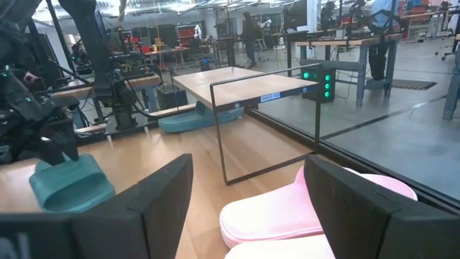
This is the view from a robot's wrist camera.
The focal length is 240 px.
fingertips to the small blue tag @ (275, 96) ... 11.9in.
